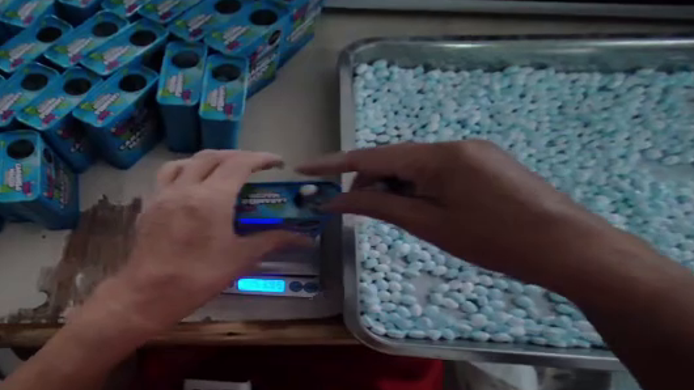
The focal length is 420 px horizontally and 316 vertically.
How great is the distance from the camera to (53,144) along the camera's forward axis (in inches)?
11.99

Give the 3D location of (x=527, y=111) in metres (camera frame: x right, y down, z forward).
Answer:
(0.160, -0.101, 0.521)

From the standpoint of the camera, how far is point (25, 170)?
271mm

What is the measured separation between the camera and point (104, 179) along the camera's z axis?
37.6 centimetres

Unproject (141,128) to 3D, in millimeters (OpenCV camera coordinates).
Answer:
(-176, -84, 355)

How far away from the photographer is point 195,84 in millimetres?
343

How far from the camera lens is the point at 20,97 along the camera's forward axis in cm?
29.8

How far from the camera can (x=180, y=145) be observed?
0.398 meters

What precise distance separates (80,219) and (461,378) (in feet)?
3.178

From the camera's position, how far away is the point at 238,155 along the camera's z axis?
26.3 centimetres

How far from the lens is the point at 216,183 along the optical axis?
0.770 feet

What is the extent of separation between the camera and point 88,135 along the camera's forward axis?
344mm

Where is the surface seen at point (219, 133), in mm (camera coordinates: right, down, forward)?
(-103, -70, 353)
